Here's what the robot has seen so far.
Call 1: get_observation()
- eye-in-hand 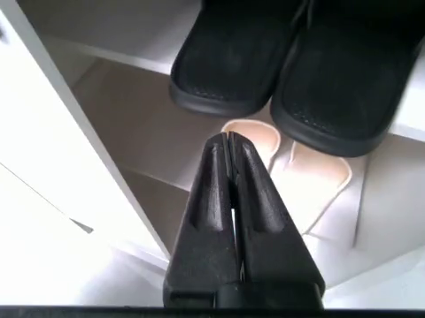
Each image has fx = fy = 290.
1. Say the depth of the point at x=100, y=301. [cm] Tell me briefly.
63.6 centimeters, roughly.
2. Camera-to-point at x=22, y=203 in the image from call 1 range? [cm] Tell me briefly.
76.9 centimeters.
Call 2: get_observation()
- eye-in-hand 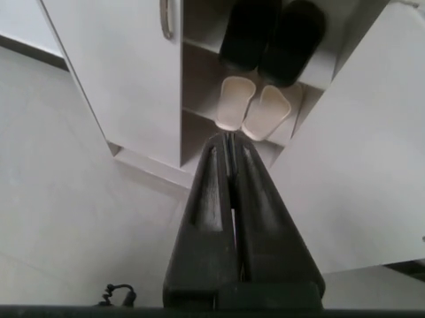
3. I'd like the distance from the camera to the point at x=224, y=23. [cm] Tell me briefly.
Depth: 54.9 centimeters.
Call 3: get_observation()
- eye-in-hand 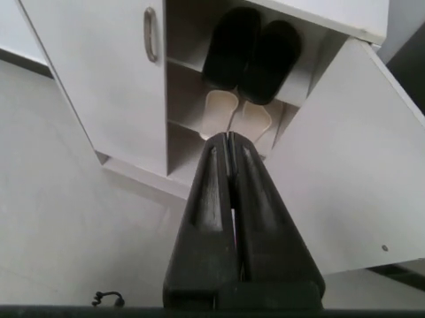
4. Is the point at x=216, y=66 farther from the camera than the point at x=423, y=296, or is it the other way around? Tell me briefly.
the point at x=423, y=296
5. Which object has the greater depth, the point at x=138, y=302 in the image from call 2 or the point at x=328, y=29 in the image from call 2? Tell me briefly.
The point at x=138, y=302 in the image from call 2.
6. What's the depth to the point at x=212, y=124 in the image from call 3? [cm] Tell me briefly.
Roughly 70.1 centimeters from the viewpoint.
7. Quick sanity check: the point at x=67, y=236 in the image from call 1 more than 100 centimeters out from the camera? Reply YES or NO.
NO.
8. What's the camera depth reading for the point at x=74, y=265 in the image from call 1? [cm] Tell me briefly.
Roughly 67.6 centimeters from the viewpoint.
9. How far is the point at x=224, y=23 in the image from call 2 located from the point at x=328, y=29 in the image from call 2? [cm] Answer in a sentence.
My estimate is 18.7 centimeters.
